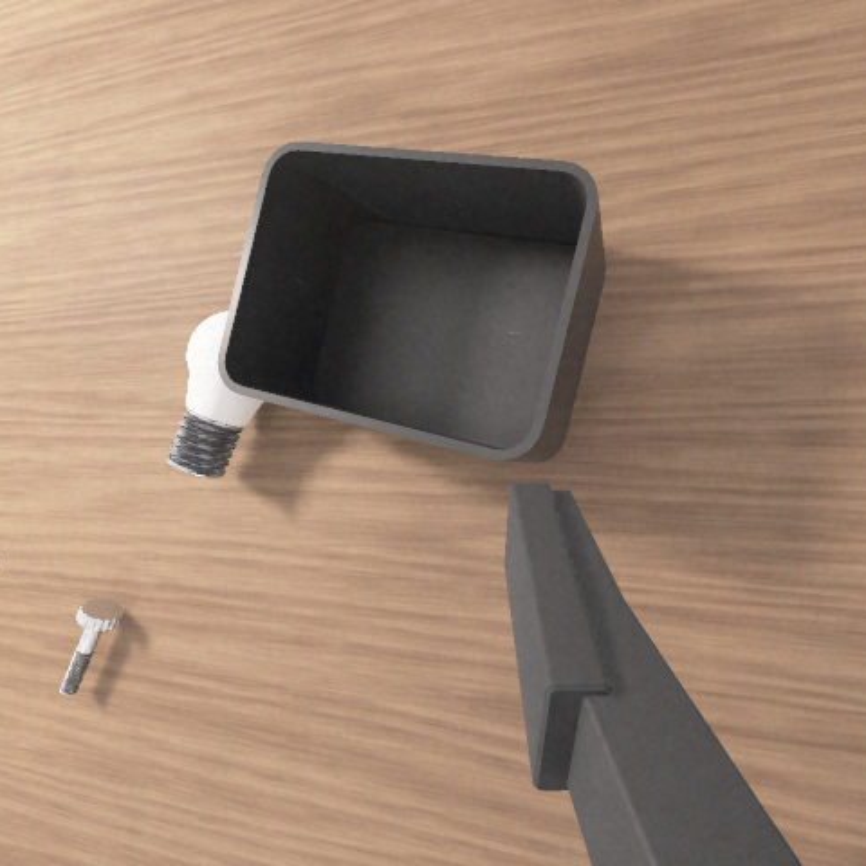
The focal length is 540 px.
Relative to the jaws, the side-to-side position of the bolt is 5 inches to the left.
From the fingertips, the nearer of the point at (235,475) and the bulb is the bulb.
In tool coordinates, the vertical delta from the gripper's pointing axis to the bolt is 6 inches down.
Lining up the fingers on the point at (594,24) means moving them 4 inches to the right and 4 inches up.
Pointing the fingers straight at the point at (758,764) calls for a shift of 6 inches to the right and 5 inches down.
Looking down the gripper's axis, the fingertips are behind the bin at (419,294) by 6 inches.
